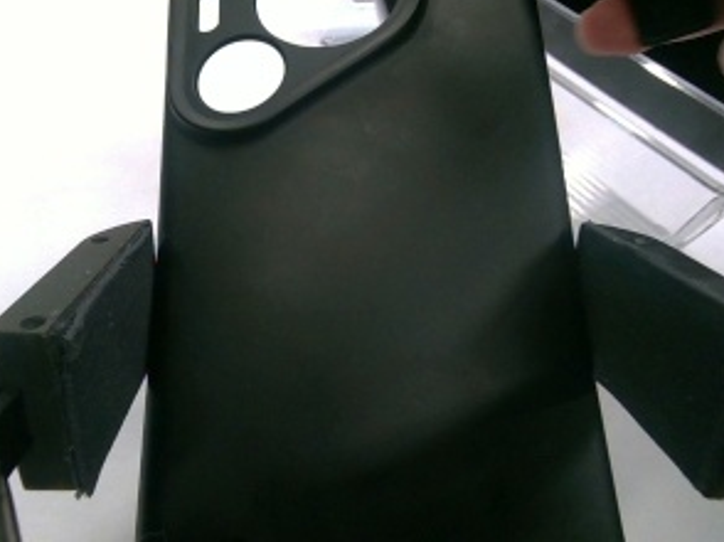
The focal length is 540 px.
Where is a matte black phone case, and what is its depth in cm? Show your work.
Pixel: (375, 402)
Edge pixels: (161, 246), (572, 246)
Span in pixels = 572 − 161 = 411 px
Physical span ≈ 7.3 cm
Depth = focal length × physical span ÷ span in pixels = 540 × 7.3 ÷ 411 = 9.6 cm
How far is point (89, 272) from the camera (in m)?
0.08
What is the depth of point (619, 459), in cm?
20.0
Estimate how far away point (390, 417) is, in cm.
8.6
